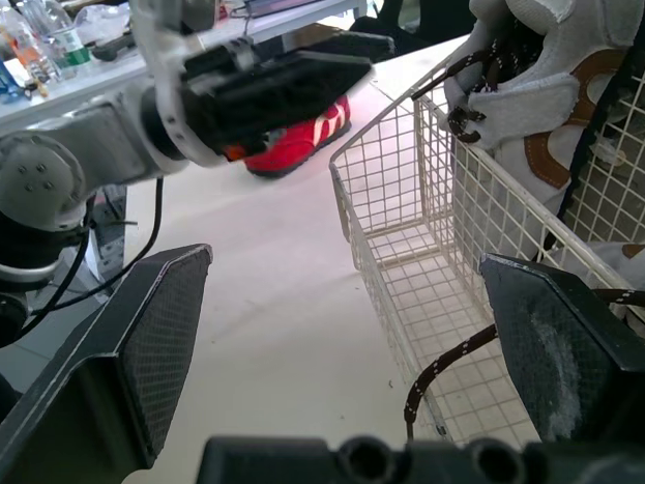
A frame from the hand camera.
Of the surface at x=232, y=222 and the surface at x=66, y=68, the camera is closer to the surface at x=232, y=222.
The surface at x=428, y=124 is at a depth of 27 centimetres.
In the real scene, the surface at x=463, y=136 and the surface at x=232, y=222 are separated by 29 centimetres, point to point.
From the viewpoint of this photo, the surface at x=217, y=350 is 32 centimetres away.
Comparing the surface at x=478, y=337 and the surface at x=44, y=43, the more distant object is the surface at x=44, y=43.
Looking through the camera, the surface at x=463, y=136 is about 21 centimetres away.
